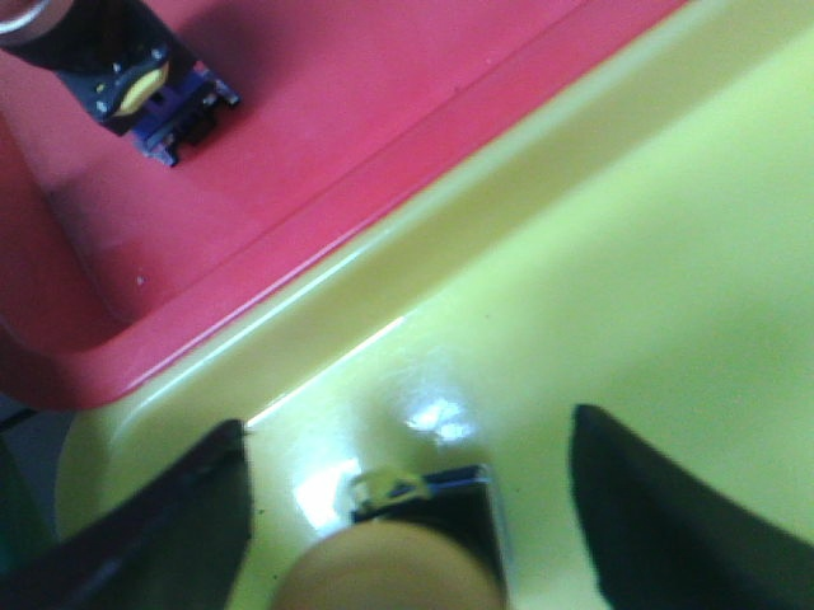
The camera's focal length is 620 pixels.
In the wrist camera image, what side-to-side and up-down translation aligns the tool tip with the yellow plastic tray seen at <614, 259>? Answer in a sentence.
I'd say 52 mm right and 20 mm up.
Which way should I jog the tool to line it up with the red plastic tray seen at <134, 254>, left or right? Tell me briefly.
Left, that's it.
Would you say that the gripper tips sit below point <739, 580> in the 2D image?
No.
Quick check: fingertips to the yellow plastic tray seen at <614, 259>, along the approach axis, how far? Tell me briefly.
Roughly 60 mm ahead of the tips.
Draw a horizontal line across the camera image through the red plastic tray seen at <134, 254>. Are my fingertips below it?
Yes.
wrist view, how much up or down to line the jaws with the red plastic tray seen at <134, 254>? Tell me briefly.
Approximately 15 mm up.
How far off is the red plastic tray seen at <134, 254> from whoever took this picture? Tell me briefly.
About 188 mm.
